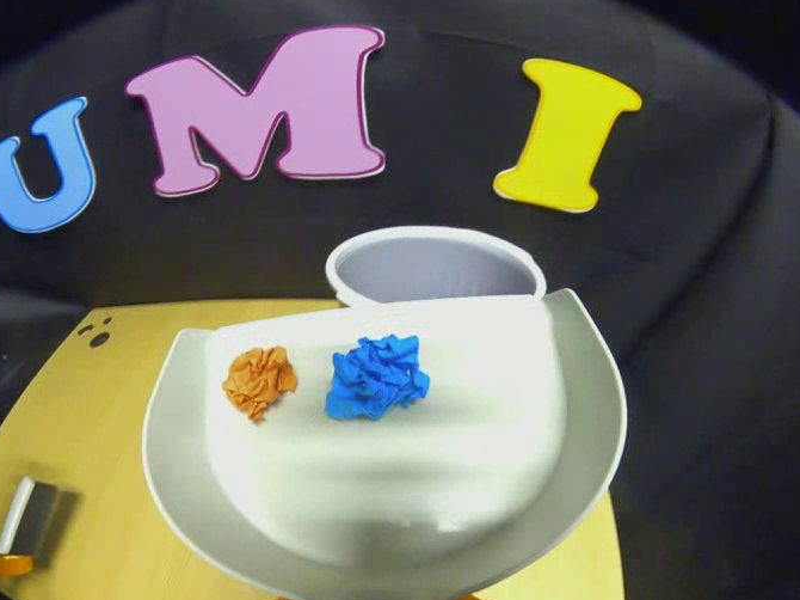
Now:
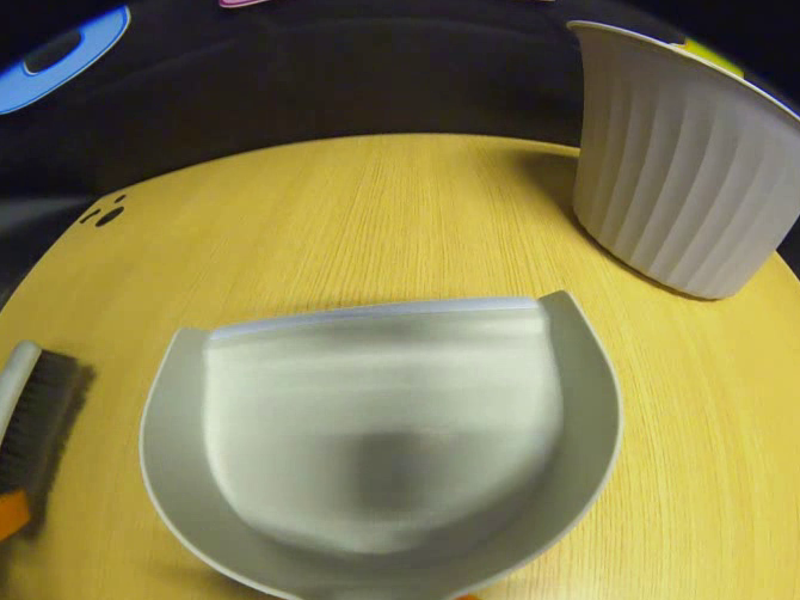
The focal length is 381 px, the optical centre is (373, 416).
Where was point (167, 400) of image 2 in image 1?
moved
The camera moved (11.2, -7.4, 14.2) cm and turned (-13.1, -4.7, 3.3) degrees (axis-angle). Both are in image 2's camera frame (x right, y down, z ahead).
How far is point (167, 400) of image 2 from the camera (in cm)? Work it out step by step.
Match in image 1: it moved, so can't triangulate
Depth ≈ 16.5 cm
